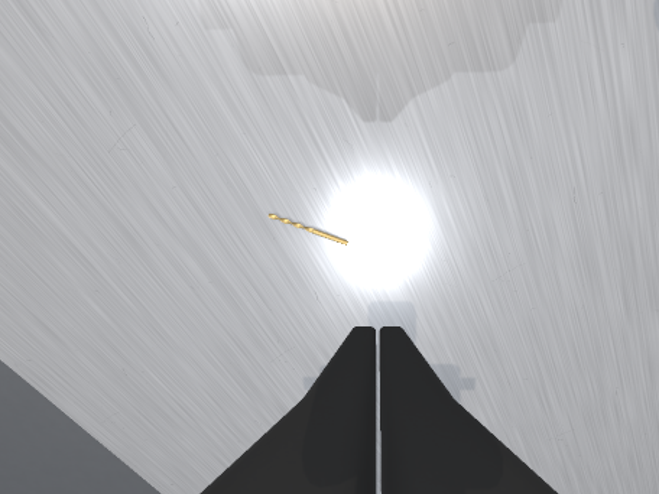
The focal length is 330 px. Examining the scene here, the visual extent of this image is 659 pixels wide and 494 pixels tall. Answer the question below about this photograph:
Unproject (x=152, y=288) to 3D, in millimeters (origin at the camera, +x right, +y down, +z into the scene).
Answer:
(-121, 29, 248)

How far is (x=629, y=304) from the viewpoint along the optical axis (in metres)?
0.202

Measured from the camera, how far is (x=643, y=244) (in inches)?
7.25

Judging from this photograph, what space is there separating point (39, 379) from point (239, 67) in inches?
11.94

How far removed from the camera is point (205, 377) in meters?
0.281

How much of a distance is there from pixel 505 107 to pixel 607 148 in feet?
0.212

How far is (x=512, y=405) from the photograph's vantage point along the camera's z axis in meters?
0.254

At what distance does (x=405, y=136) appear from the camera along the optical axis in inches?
7.08

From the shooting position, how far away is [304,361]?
261 millimetres

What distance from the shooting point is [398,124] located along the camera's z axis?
178mm

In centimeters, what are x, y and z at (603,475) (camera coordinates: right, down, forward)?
(25.8, 21.5, 27.7)

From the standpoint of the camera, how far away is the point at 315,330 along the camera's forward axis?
246mm

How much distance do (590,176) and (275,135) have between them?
0.604 ft

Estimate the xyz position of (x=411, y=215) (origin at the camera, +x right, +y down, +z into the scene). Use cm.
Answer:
(5.2, -1.9, 19.9)

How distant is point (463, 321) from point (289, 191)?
0.493 feet

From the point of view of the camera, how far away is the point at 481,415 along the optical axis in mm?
263
